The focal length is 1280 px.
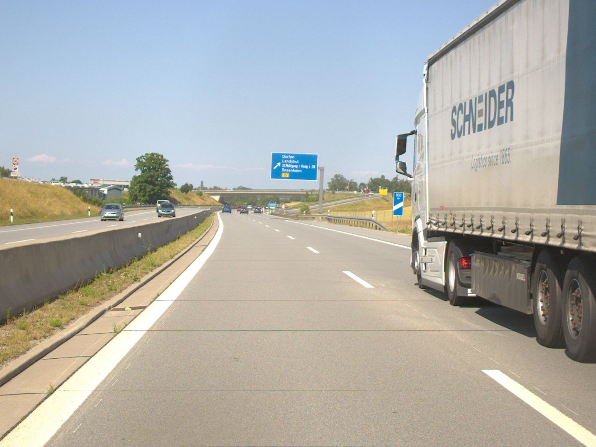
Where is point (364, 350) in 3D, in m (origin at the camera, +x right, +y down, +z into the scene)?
(0.70, 1.32, 13.40)

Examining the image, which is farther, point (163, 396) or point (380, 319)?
point (380, 319)

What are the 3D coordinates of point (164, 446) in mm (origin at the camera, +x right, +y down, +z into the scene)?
(-844, 1396, 8029)

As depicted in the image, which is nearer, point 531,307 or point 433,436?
point 433,436

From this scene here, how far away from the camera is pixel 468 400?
10.0 meters

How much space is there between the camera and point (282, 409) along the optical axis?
955 cm

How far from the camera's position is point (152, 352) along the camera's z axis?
13.1 meters

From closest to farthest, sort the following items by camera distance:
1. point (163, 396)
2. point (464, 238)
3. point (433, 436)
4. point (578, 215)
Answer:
1. point (433, 436)
2. point (163, 396)
3. point (578, 215)
4. point (464, 238)

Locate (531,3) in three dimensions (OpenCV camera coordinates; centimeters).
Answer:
(265, -248, 1451)

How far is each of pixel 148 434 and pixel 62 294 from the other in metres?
11.0

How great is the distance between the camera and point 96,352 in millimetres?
13338

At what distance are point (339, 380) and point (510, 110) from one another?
586cm

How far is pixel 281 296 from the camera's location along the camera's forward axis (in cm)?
2101

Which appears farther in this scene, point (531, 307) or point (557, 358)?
point (531, 307)

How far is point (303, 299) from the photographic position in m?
20.4

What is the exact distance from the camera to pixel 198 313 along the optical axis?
59.0 ft

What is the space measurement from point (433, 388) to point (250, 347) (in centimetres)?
339

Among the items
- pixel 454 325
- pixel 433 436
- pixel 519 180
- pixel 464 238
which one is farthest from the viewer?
pixel 464 238

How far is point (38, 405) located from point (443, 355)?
471 cm

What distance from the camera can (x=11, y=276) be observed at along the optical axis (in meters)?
16.1

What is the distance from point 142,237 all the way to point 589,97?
22.5m

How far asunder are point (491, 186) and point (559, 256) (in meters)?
2.35

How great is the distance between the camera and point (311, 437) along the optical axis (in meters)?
8.42
